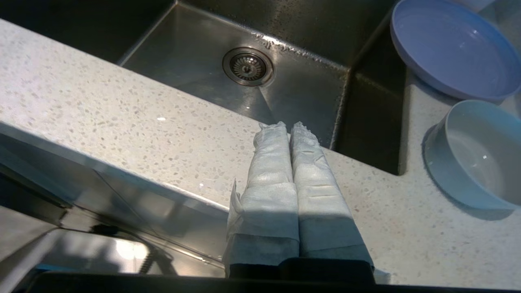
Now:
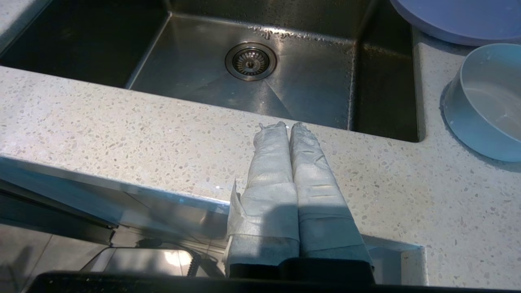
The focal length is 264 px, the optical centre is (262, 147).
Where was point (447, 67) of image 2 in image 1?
[433, 112]
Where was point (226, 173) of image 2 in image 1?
[216, 173]
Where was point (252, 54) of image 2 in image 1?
[250, 60]
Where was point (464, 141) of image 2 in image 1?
[438, 182]
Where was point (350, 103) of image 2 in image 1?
[335, 126]
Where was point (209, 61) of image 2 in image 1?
[206, 57]
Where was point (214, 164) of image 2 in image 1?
[205, 162]
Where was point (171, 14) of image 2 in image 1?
[177, 2]
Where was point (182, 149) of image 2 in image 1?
[175, 140]
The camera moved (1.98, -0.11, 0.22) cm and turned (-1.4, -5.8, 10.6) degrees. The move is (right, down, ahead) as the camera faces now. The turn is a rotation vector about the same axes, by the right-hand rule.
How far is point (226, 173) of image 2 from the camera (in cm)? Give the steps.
In image 1: (216, 173)
Lens distortion: small
Without the rotation = (216, 173) rotated by (1.4, 5.8, -10.6) degrees = (248, 172)
Parallax in x = 248 − 226 = 22 px
Pixels from centre = 248 − 262 = -14 px
Depth = (focal length × move right − pixels from centre × move ahead) / parallax = (264 × 1.98 − (-14) × 0.22) / 22 = (522.72 − (-3.08)) / 22 = 525.8 / 22 = 23.9 cm
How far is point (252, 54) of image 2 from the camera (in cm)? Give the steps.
In image 1: (250, 60)
Lens distortion: small
Without the rotation = (250, 60) rotated by (1.4, 5.8, -10.6) degrees = (260, 54)
Parallax in x = 260 − 252 = 8 px, too small to triangulate
Depth ≈ 61.6 cm
